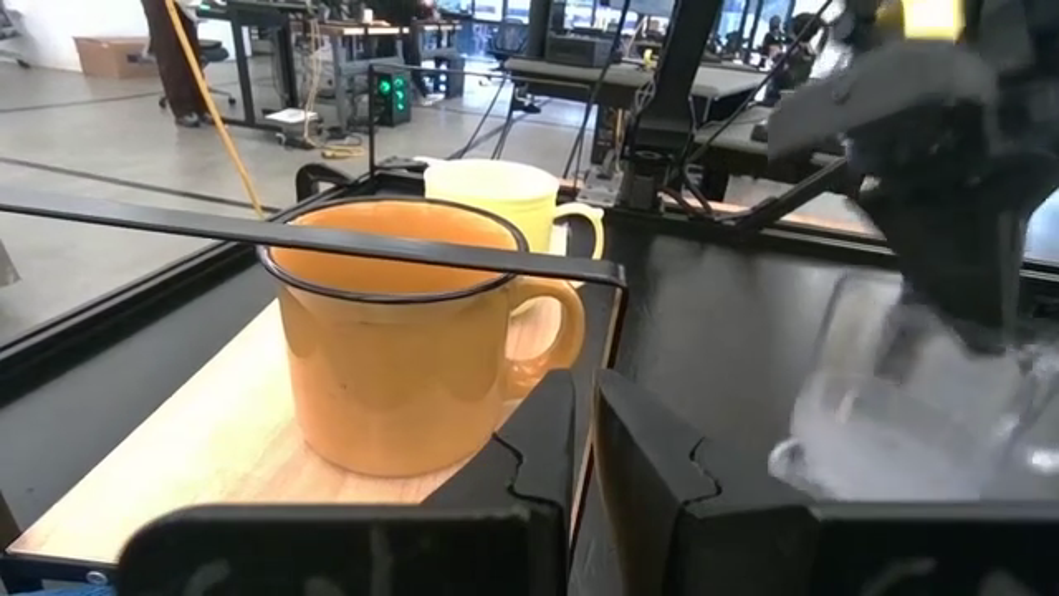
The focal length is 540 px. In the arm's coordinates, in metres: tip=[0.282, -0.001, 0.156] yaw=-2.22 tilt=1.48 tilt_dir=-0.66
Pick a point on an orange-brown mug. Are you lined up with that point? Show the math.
Orange-brown mug: at (397, 346)
Spot straight below the gripper: below the picture
Gap right in the picture ≈ -0.057 m
Gap up in the picture ≈ 0.085 m
Picture right, in the arm's axes = (cos(yaw), sin(yaw)) = (cos(-2.22), sin(-2.22)) = (-0.605, -0.797)
Picture up, in the arm's axes = (-sin(yaw), cos(yaw)) = (0.797, -0.605)
Move = gap right × picture right + gap up × picture up = -0.057 × (-0.605, -0.797) + 0.085 × (0.797, -0.605) = (0.102, -0.006) m
Target = tip + move = (0.282, -0.001) + (0.102, -0.006) = (0.384, -0.007) m
Distance to move = √(0.102² + (-0.006)²) = 0.102 m
Lined up (within 0.02 m)? 0.102 ≥ 0.02, so no
